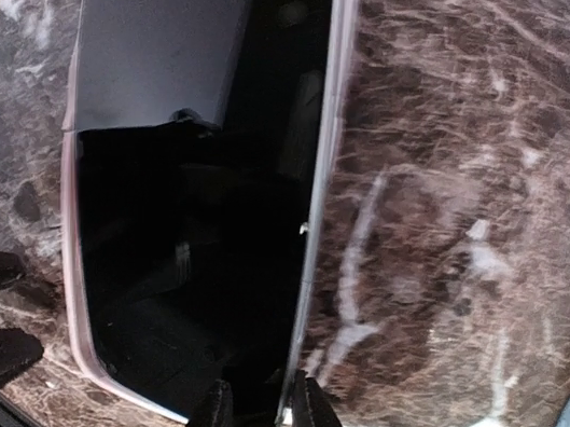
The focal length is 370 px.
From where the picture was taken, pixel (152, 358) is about 115mm away.
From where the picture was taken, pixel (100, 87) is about 100mm away.
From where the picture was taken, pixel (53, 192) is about 113mm away.
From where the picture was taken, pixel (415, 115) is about 88mm away.
